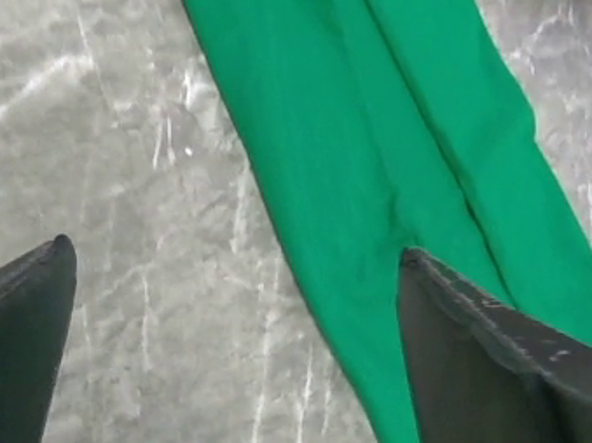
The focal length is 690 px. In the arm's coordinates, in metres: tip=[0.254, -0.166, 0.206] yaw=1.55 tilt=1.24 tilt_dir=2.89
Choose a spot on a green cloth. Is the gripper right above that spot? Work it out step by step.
Green cloth: pixel (381, 114)
Going straight down, the gripper lands at: (15, 318)
Gap right in the picture ≈ 0.218 m
Gap up in the picture ≈ 0.145 m
Picture right, in the arm's axes = (cos(yaw), sin(yaw)) = (cos(1.55), sin(1.55)) = (0.021, 1.000)
Picture up, in the arm's axes = (-sin(yaw), cos(yaw)) = (-1.000, 0.021)
Move = gap right × picture right + gap up × picture up = 0.218 × (0.021, 1.000) + 0.145 × (-1.000, 0.021) = (-0.140, 0.221) m
Target = tip + move = (0.254, -0.166) + (-0.140, 0.221) = (0.114, 0.055) m
Distance to move = √((-0.140)² + 0.221²) = 0.262 m
Lined up (within 0.02 m)? 0.262 ≥ 0.02, so no
